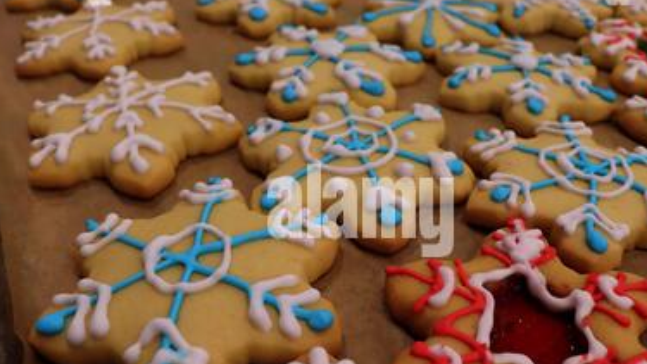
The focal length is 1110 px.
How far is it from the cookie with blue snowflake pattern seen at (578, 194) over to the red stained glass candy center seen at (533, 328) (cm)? About 5.6 cm
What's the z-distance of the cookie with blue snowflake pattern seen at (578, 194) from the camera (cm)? About 32.9 cm
